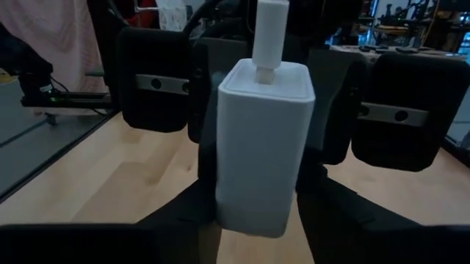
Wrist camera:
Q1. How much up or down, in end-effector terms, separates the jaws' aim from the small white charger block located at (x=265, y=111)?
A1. 38 millimeters up

